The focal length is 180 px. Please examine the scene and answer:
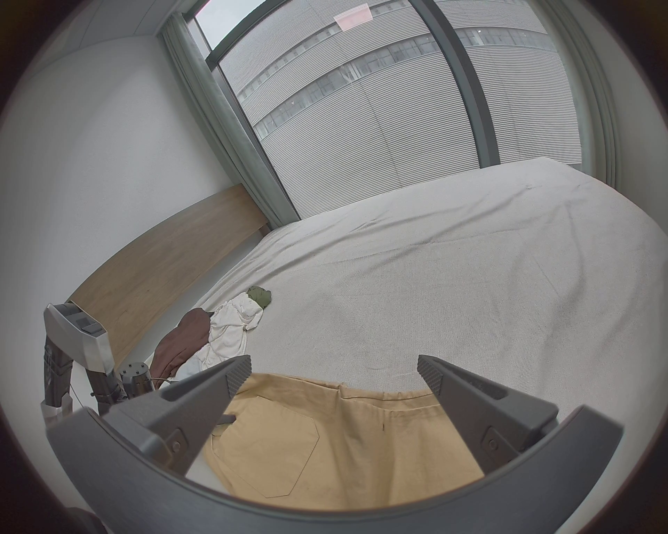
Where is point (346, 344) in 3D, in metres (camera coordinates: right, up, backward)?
(0.023, -0.132, -0.294)

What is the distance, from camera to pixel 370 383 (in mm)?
220

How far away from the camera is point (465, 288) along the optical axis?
0.265 m

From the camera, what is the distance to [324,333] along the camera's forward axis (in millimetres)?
336

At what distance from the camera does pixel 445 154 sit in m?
0.853

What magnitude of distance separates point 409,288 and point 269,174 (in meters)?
1.246

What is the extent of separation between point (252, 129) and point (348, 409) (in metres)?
1.647

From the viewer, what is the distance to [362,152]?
3.295 feet

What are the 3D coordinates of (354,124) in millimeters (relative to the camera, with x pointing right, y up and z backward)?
(126, 872, -917)

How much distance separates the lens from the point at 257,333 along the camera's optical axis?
42.7 cm

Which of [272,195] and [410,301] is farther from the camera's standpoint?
[272,195]

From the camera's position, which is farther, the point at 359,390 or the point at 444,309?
the point at 444,309

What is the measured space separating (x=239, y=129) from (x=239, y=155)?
0.193 m

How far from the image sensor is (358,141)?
3.197ft

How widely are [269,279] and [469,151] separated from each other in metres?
1.281

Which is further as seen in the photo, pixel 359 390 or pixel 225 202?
pixel 225 202

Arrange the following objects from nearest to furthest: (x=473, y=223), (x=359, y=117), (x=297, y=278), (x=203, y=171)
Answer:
(x=473, y=223), (x=297, y=278), (x=359, y=117), (x=203, y=171)

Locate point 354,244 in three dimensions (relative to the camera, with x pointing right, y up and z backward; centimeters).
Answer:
(6.7, 7.6, -57.9)

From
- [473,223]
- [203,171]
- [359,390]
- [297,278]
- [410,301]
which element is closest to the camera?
[359,390]

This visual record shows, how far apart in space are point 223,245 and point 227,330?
835 millimetres

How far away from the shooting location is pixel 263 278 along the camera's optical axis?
68.4cm

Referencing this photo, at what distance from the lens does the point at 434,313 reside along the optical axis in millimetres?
261

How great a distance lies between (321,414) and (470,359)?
0.657 feet
